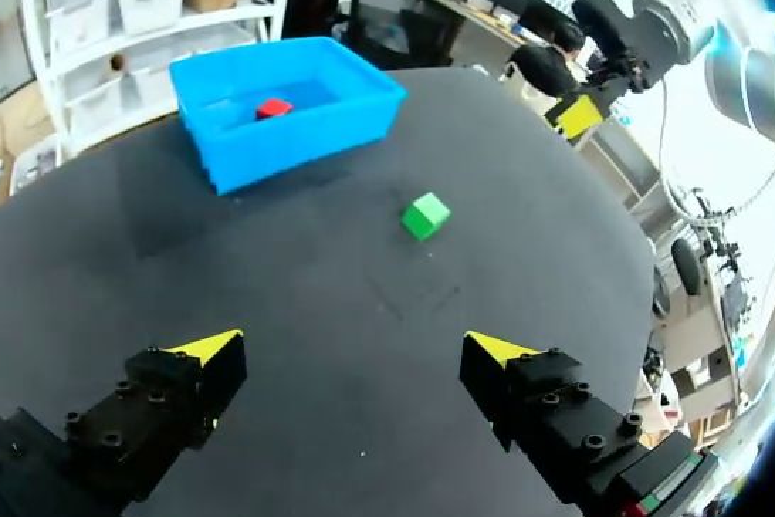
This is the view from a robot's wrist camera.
To get the small green cube at (423,218) over to the small red cube at (273,108), would it have to go right or left in the image? -> left
How far should the blue plastic box at (355,104) move left/right, up/down and forward/back, in the camera's frame, to reach where the small green cube at (423,218) is? Round it. -> 6 centimetres right; 11 centimetres down; 1 centimetre back
Would the robot find the small green cube at (423,218) narrow enough for its fingers, which open to 2 centimetres? Yes or no? -> no
which way does the small red cube at (273,108) move in the image to get to the small green cube at (423,218), up or down? -> down
